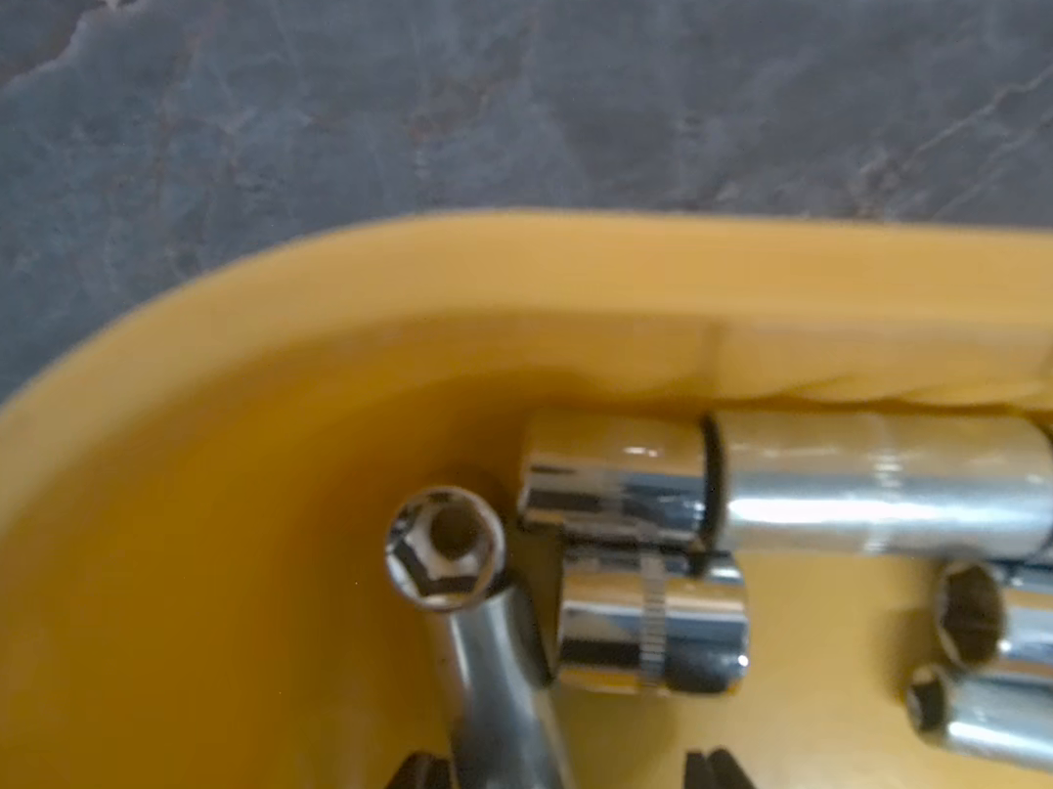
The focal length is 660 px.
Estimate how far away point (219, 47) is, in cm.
10.3
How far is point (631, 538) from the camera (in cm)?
9.0
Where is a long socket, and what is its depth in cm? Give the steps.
Location: (444, 549)
Endpoints: (450, 737), (553, 706)
Span in pixels = √((553 - 450)² + (737 - 706)²) = 108 px
Physical span ≈ 1.4 cm
Distance = focal length · physical span / span in pixels = 660 · 1.4 / 108 = 8.6 cm
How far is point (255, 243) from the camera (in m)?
0.104
